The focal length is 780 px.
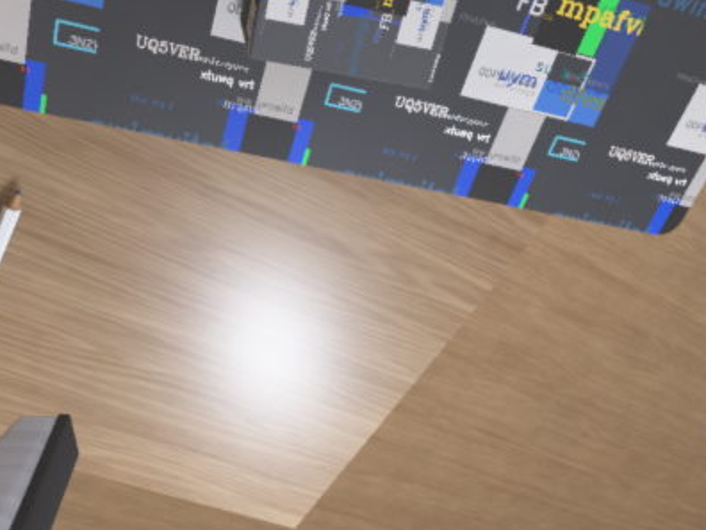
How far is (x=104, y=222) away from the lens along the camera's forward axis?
46.4 cm

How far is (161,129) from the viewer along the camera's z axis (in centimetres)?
43.9

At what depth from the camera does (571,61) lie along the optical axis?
46.4 centimetres

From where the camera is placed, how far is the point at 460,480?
69.04 inches

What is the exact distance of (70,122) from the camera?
0.43 m

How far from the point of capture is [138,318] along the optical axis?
0.51 metres

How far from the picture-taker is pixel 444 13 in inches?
14.45
